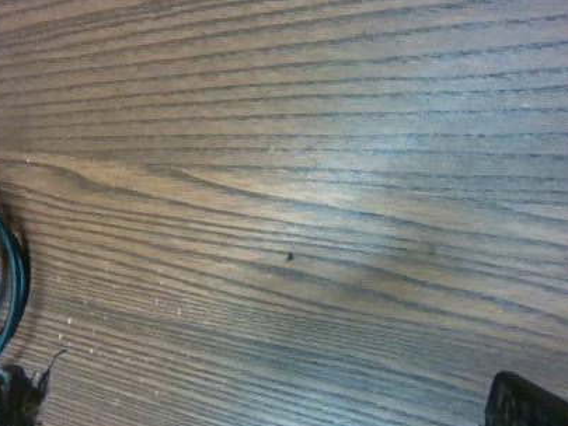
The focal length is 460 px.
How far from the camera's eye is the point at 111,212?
0.224 m

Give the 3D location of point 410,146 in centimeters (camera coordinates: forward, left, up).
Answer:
(18.6, -5.1, 2.7)

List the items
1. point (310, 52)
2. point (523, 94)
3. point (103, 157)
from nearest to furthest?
point (523, 94)
point (310, 52)
point (103, 157)

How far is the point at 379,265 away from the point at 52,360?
178mm

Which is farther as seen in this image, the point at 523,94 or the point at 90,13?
the point at 90,13

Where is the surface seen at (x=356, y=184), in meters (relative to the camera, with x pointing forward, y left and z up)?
(0.192, -0.030, 0.012)

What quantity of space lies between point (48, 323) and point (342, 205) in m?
0.167

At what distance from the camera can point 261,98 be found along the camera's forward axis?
7.99 inches

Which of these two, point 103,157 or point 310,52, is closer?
point 310,52

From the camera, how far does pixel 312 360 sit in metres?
0.197

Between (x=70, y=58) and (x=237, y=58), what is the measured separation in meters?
0.092

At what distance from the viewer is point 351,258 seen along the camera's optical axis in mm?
193

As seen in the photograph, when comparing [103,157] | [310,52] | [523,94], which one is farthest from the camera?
[103,157]

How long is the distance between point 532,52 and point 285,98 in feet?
0.317

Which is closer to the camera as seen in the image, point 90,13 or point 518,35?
point 518,35

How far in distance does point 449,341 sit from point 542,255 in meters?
0.048

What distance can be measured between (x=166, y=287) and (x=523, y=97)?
0.172 metres

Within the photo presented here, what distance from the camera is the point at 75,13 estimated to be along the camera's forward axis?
0.229 metres

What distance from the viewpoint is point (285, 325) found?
0.658ft

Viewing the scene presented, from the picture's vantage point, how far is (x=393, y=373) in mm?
188

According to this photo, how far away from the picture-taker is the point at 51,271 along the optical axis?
9.22 inches

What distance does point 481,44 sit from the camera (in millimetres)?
179

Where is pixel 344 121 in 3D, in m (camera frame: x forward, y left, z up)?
(0.193, -0.025, 0.038)
